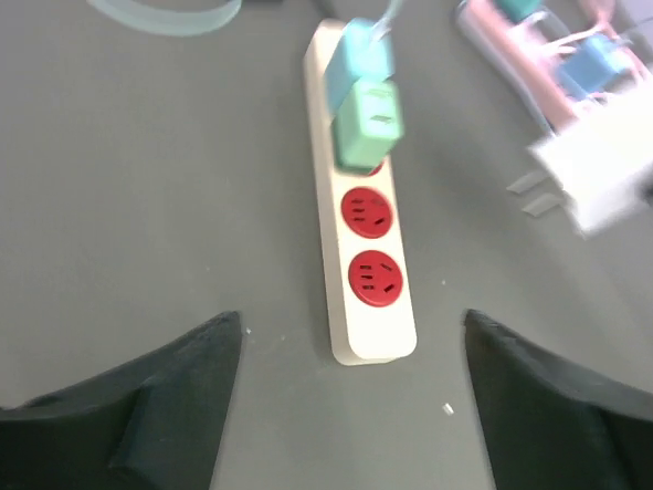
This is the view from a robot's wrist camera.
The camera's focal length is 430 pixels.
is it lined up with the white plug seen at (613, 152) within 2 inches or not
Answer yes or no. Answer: No
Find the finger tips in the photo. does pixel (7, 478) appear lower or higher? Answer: Lower
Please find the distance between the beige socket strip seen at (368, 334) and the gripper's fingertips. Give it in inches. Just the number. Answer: 4.1
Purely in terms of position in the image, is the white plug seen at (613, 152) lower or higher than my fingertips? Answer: Higher
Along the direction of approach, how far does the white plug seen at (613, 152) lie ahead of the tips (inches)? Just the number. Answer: 2.2
